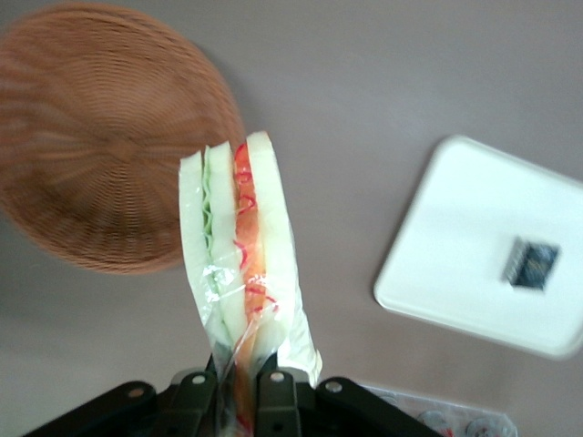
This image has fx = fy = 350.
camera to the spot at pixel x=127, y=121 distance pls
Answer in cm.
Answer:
42.1
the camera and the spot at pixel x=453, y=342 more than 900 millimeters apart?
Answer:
No.
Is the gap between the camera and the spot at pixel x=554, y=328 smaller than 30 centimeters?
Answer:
No.
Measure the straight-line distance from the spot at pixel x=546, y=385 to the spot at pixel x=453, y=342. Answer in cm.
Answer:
20.6
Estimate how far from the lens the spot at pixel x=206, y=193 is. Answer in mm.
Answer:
141
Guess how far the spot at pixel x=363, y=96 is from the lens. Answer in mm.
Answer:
446
